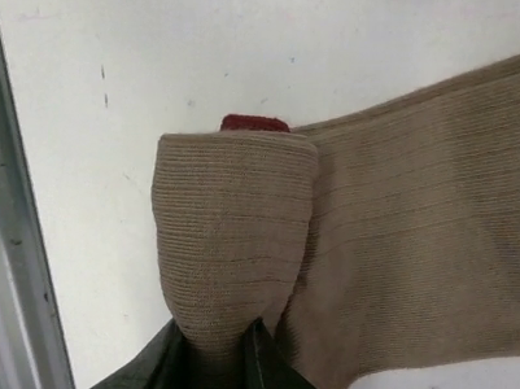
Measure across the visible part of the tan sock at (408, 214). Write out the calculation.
Real size ≈ 7.6 cm
Endpoints: (382, 105), (444, 362)
Size in pixels = √((444 - 382)² + (362 - 105)²) = 264 px
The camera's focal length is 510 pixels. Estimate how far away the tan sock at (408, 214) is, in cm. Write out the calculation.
Depth = focal length · real size / size in pixels = 510 · 7.6 / 264 = 14.7 cm
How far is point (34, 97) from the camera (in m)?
0.161
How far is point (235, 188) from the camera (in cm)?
12.0
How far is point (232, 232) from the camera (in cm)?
12.1
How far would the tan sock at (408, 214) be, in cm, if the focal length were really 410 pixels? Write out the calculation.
Depth = focal length · real size / size in pixels = 410 · 7.6 / 264 = 11.8 cm
